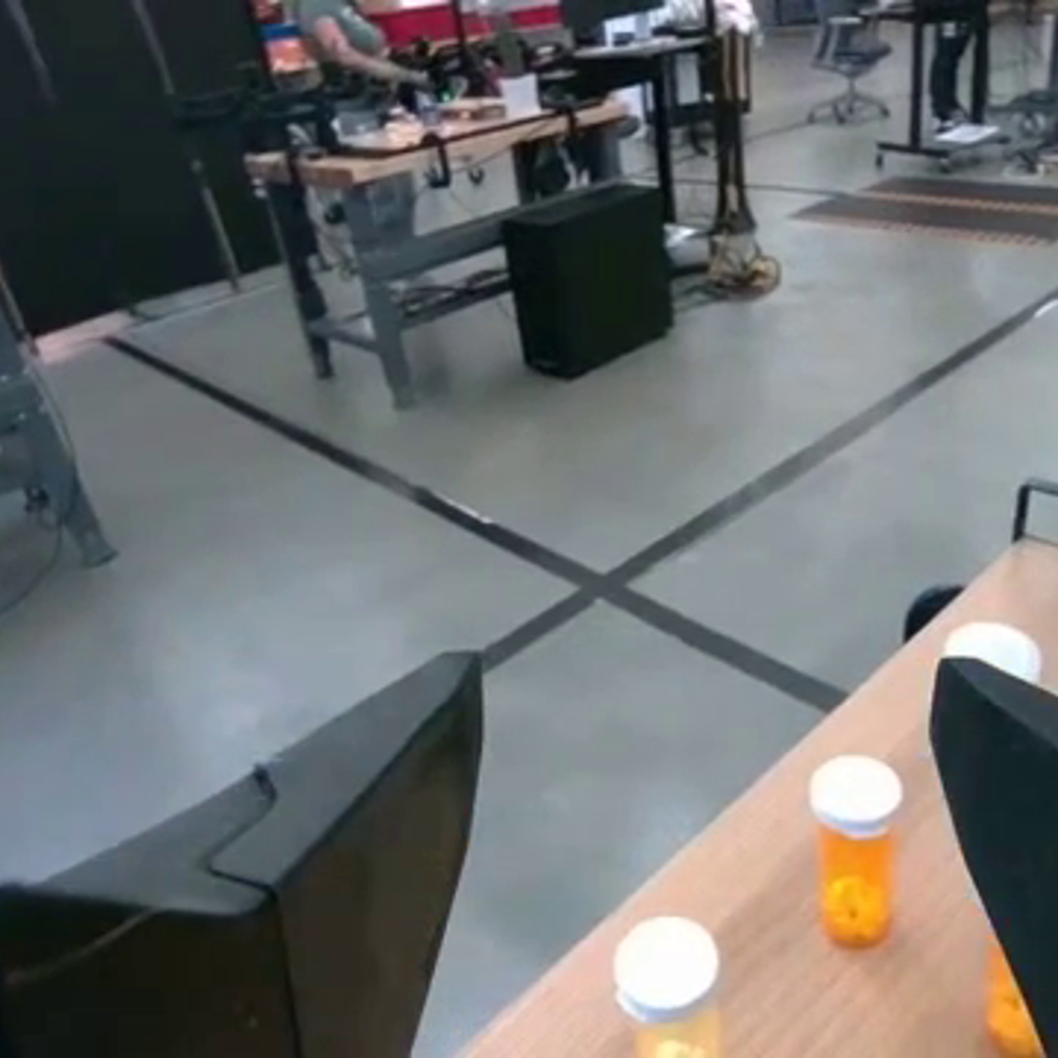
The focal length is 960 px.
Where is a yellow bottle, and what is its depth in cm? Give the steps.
Position in the image: (853, 783)
Edge pixels: (821, 850), (894, 850)
Span in the image = 894 − 821 = 73 px
Physical span ≈ 2.2 cm
Depth = focal length × physical span ÷ span in the image = 960 × 2.2 ÷ 73 = 28.9 cm
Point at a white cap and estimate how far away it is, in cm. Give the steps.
Position in the image: (665, 953)
Edge pixels: (615, 971), (718, 971)
Span in the image = 718 − 615 = 103 px
Physical span ≈ 2.6 cm
Depth = focal length × physical span ÷ span in the image = 960 × 2.6 ÷ 103 = 24.2 cm
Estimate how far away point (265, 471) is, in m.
3.134
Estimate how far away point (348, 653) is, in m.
2.202
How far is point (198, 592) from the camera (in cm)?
250.3
